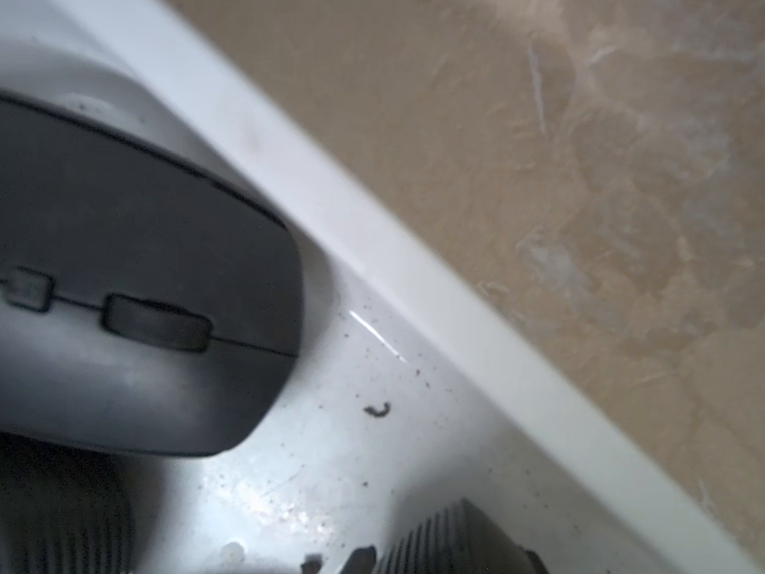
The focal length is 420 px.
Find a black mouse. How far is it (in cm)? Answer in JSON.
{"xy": [83, 288], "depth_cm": 7.4}
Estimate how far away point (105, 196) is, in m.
0.07
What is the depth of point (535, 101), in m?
0.10
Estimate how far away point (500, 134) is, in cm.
10.1
